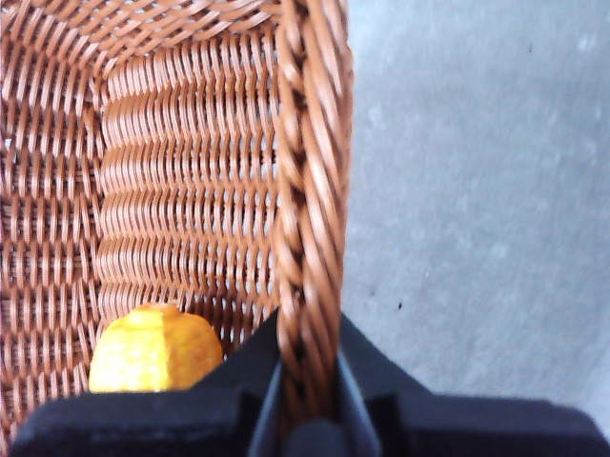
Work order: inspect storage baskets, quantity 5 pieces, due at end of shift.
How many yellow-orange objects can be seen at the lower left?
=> Just one.
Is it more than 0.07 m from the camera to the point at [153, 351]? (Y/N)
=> Y
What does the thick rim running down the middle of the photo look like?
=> It has a twisted, braided pattern, like a rope.
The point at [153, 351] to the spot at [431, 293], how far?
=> 0.240 m
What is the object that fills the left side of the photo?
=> It is a brown wicker basket.
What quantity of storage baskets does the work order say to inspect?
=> The work order says to inspect 5 pieces.
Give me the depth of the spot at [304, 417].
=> 0.096 m
